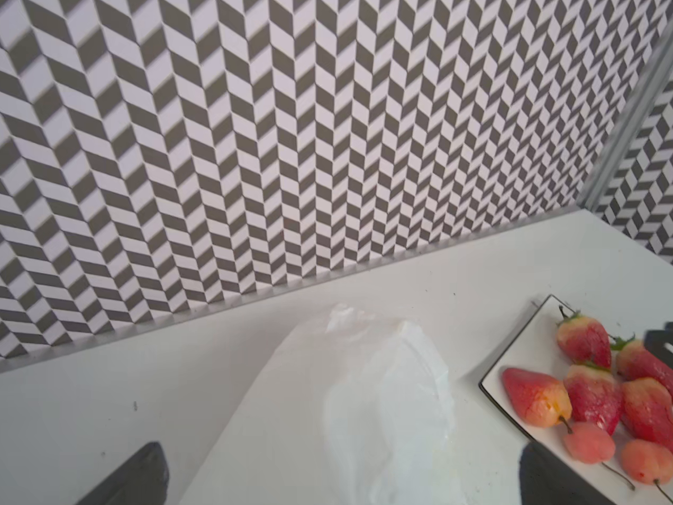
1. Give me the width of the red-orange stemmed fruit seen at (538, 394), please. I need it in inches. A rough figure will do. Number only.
2
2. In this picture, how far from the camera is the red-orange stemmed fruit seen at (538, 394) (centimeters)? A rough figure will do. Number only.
38
